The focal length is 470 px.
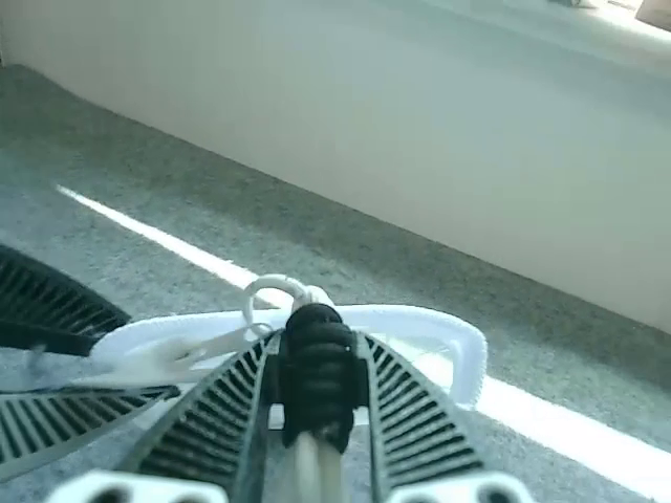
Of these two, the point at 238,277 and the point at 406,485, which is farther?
the point at 238,277

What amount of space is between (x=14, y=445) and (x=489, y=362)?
36.8cm

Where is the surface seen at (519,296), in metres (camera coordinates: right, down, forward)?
(0.185, 0.047, 0.507)

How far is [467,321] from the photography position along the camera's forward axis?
45.4cm

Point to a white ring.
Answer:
(274,292)

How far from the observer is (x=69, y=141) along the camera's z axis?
56.6 cm

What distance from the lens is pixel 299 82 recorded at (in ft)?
1.734

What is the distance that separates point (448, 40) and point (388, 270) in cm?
23.2

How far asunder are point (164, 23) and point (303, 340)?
0.561m

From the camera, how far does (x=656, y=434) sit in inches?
15.34

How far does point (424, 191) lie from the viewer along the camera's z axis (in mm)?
538

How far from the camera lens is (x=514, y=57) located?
44.0 centimetres

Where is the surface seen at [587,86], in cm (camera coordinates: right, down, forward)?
(21.9, -15.1, 43.1)

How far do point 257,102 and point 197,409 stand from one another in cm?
52.0

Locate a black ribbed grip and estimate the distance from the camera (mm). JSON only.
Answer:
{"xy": [316, 357], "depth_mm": 114}

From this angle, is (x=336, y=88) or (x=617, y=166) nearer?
(x=617, y=166)

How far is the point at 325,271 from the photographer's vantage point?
0.469 meters

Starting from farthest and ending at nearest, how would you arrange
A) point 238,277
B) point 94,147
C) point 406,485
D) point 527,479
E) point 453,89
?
point 94,147
point 453,89
point 238,277
point 527,479
point 406,485

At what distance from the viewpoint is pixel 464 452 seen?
0.086 metres
